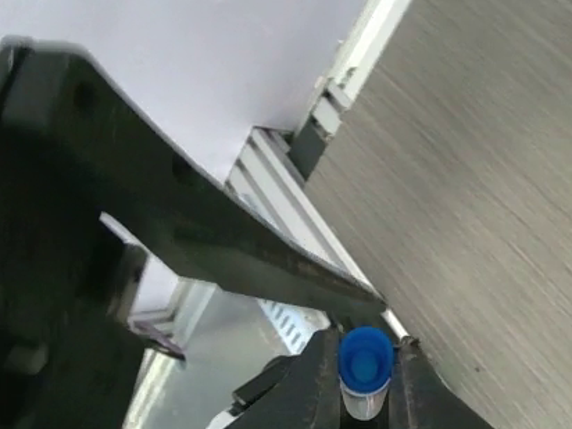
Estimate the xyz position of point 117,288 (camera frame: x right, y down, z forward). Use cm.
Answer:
(-4.9, 2.2, 18.7)

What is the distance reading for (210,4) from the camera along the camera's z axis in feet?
1.703

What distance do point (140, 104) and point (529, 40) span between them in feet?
1.090

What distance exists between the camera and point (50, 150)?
0.475 feet

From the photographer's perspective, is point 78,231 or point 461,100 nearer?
point 78,231

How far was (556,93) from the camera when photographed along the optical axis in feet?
1.251

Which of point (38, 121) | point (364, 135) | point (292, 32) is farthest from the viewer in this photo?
point (292, 32)

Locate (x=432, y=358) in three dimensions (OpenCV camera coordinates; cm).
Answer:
(11.7, 11.5, 46.0)

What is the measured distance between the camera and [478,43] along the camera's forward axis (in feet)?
1.410

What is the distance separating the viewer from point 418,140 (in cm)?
47.3

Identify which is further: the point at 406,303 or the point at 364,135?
the point at 364,135

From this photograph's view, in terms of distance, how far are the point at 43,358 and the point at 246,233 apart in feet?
0.201

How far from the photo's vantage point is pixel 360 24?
55.6 cm

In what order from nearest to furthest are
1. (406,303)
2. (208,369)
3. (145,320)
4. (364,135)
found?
1. (406,303)
2. (364,135)
3. (208,369)
4. (145,320)

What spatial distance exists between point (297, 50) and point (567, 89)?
28.4 centimetres

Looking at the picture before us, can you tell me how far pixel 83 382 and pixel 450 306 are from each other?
0.329 metres

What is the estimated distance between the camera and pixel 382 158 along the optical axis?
502 mm

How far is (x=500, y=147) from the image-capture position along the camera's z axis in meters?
0.414

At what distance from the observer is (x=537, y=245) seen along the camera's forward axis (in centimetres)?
39.0

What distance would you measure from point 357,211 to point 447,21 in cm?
17.1

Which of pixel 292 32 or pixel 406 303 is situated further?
pixel 292 32

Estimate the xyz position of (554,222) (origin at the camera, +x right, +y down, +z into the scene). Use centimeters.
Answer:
(18.0, 0.5, 38.1)

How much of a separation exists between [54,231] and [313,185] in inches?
16.65
